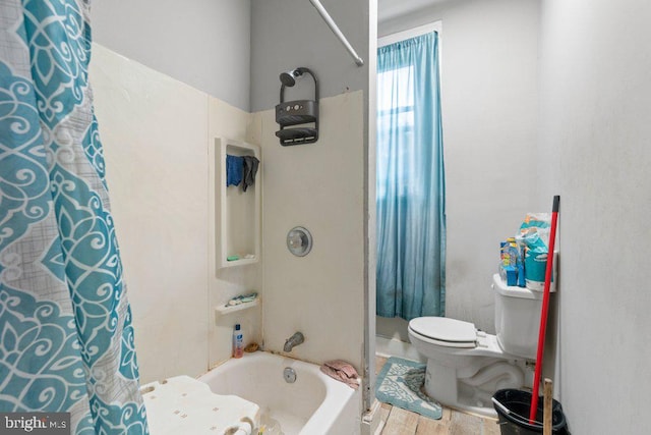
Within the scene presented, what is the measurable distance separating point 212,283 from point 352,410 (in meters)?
0.91

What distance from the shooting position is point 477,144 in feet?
6.70

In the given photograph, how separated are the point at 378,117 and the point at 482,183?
97 centimetres

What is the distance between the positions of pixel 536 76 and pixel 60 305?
2569 millimetres

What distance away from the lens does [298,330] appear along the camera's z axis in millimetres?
1562

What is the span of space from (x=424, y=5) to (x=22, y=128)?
8.66 feet

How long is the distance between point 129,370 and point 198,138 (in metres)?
1.15

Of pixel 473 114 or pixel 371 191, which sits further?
pixel 473 114

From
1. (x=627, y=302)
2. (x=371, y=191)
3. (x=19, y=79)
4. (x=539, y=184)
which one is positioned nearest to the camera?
(x=19, y=79)

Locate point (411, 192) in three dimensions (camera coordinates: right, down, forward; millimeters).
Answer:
(687, -203, 2195)

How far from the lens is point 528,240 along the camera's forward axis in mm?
1488

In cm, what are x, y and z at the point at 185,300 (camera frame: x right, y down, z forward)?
(-65, 38, 128)

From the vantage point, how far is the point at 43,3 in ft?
1.24

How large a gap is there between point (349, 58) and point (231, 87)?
677mm

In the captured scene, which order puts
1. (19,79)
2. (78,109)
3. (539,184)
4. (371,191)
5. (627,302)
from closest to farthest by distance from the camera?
(19,79) < (78,109) < (627,302) < (371,191) < (539,184)

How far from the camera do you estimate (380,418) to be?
5.14ft

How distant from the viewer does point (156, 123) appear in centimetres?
116

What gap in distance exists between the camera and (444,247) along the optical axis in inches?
83.2

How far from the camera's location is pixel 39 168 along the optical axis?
0.36 m

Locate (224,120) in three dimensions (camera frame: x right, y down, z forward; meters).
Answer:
(-0.55, -0.53, 1.50)

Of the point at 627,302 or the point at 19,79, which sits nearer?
the point at 19,79

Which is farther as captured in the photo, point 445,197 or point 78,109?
point 445,197

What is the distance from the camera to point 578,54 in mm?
1146
